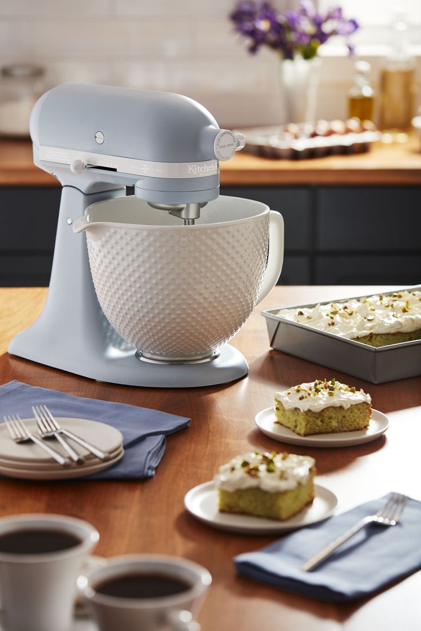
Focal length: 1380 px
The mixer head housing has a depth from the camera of 1.64m.
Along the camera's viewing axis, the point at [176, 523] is 1.34m out.
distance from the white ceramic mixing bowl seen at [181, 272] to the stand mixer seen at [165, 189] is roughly 0.10m
